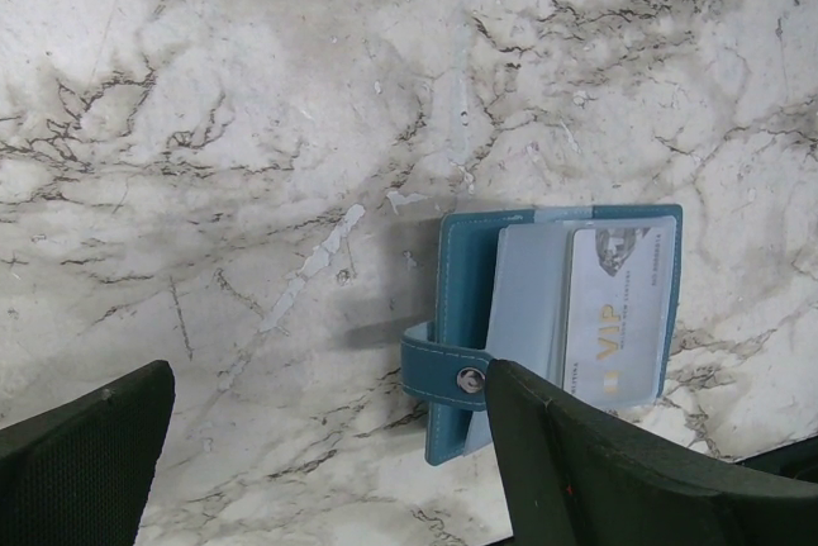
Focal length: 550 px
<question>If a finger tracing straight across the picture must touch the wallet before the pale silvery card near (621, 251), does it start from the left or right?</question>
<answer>left</answer>
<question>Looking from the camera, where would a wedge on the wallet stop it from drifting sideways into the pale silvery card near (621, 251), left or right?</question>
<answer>right</answer>
